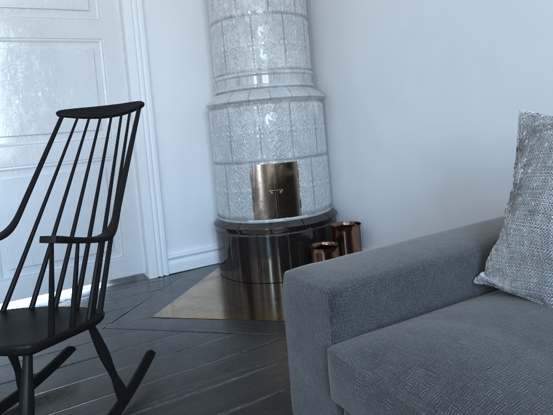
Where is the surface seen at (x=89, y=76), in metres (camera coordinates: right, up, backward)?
(-1.12, 0.78, -2.86)

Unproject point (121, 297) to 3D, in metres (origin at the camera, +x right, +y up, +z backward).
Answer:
(-0.86, -0.49, -2.78)

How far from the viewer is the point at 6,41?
2.64 meters

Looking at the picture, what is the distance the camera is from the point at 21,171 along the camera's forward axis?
9.05 feet

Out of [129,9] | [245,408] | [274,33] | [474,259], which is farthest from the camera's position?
[129,9]

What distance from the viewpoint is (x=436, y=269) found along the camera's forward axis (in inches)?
50.5

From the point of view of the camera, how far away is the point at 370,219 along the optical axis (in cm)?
280

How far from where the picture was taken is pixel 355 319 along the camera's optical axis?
46.0 inches

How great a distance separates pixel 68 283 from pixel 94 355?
3.30 ft

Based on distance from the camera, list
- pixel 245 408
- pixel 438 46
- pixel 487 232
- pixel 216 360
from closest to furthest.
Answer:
pixel 487 232 → pixel 245 408 → pixel 216 360 → pixel 438 46

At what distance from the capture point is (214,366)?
6.19ft

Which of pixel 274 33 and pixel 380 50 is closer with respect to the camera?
pixel 380 50

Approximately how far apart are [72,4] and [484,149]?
2.40m

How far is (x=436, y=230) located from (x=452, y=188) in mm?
242

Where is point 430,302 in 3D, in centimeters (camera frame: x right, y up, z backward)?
(39, -24, -128)

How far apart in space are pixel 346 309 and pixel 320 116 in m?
1.88

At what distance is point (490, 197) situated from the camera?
2.07 m

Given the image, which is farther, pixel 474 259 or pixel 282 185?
pixel 282 185

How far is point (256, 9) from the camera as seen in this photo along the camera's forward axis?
8.59 ft

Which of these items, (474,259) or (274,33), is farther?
(274,33)

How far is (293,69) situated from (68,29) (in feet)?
4.43

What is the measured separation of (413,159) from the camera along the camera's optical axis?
2417 mm

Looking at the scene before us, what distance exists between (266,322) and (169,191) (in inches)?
48.6
